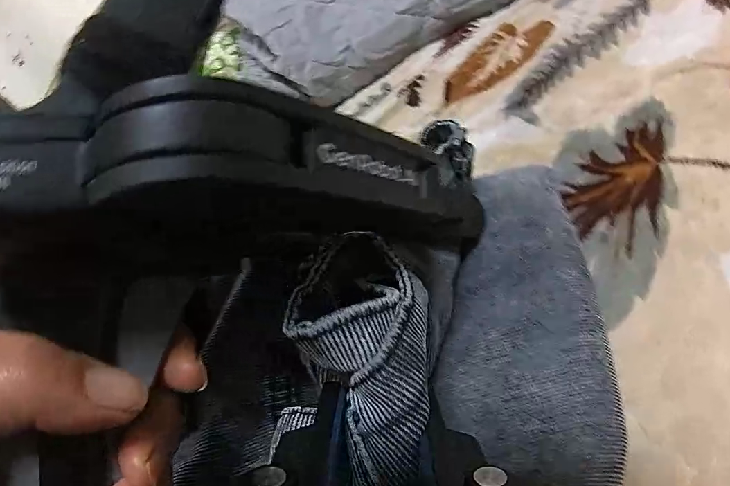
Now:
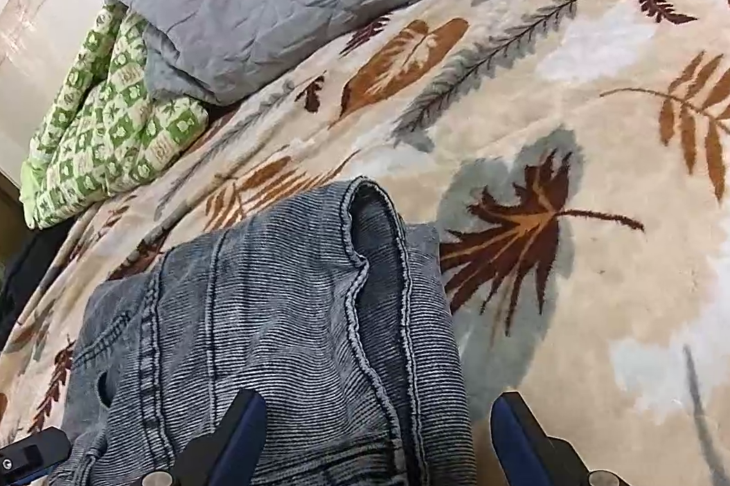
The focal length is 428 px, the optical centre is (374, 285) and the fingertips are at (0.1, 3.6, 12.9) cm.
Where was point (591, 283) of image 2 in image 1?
[696, 211]
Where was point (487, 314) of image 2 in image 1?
[609, 242]
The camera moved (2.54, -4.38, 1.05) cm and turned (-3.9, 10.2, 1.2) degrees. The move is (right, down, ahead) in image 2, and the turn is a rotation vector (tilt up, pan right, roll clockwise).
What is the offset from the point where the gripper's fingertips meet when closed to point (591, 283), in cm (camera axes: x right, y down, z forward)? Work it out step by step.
Same point in image 1: (696, 211)
Lens distortion: too large to triangulate
Depth by eye ≈ 15.3 cm
Right of the camera ≈ 8.6 cm
Down from the camera ≈ -0.1 cm
From the fingertips = (right, down, depth) - fingertips = (8.6, -0.1, 15.3) - (0.1, 3.6, 12.9) = (8.5, -3.7, 2.4) cm
Would the fingertips close on that exact spot? no
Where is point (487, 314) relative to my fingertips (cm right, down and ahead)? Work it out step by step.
Same point in image 1: (609, 242)
Lens distortion: noticeable, but triangulation still works here
With the camera's turn undone = (609, 242) rotated by (3.9, -10.2, -1.2) degrees = (518, 213)
Shift in y = 213 - 314 = -101 px
Pixels from centre = 213 - 285 = -72 px
Depth = (focal length × move down - pixels from centre × move ahead) / shift = (428 × (-4.38) - (-72) × 1.05) / (-101) = (-1874.64 - (-75.6)) / (-101) = -1799.04 / (-101) = 17.8 cm
Right of the camera = (x - centre x) × depth / focal length = (487 - 374) × 17.8 / 428 = 4.7 cm
Down from the camera = (y - centre y) × depth / focal length = (314 - 285) × 17.8 / 428 = 1.2 cm
From the fingertips = (right, down, depth) - fingertips = (4.7, 1.2, 17.8) - (0.1, 3.6, 12.9) = (4.6, -2.4, 4.9) cm
Would the fingertips close on that exact spot? no
